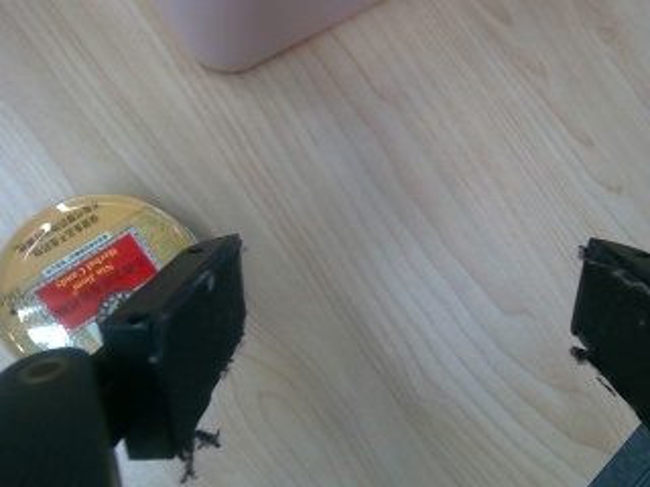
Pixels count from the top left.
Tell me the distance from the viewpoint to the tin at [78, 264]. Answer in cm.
16.6
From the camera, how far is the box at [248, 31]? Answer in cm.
18.0
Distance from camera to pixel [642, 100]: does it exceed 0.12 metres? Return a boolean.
True
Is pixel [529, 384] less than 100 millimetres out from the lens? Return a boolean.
False
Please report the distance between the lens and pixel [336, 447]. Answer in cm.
19.9
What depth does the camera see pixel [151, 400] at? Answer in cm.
6.8
